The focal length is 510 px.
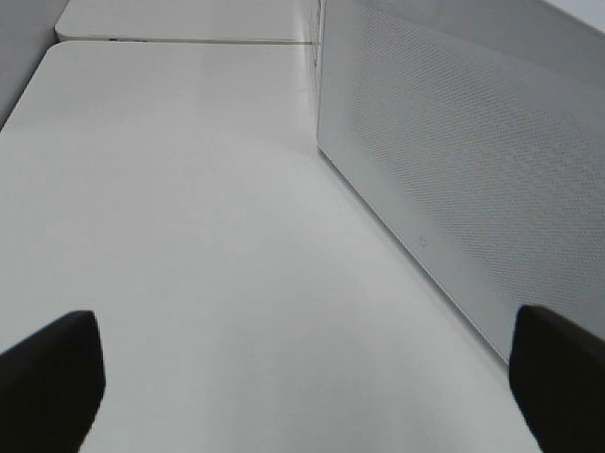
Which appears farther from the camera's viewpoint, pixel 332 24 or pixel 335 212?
pixel 335 212

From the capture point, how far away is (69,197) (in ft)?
1.601

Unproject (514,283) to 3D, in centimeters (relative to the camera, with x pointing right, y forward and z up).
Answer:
(13.9, 33.6, -3.7)

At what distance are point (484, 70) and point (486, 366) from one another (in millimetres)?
212

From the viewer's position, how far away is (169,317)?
15.96 inches

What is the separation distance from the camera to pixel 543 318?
10.9 cm

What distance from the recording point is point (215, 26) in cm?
69.5

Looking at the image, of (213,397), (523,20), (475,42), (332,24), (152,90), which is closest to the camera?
(523,20)

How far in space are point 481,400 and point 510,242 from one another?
0.118m

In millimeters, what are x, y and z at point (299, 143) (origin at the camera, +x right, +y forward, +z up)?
(-3, 540, 88)

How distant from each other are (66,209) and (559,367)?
0.464 m

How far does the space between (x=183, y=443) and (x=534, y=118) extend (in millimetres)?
292

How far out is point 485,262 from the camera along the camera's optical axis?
35.6 centimetres

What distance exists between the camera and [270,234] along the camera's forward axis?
460 millimetres

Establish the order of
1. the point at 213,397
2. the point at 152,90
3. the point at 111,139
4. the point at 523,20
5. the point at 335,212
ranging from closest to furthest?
the point at 523,20 → the point at 213,397 → the point at 335,212 → the point at 111,139 → the point at 152,90

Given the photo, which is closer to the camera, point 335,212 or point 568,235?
point 568,235

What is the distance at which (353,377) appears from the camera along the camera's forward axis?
37.4 centimetres

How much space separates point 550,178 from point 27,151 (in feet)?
1.599

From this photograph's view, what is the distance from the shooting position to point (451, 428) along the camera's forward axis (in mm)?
351

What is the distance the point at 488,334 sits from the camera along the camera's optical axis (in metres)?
0.384

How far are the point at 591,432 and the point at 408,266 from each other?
0.347m

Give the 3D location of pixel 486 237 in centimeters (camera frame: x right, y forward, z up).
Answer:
(12.4, 34.5, -0.8)

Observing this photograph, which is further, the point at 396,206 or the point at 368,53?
the point at 396,206
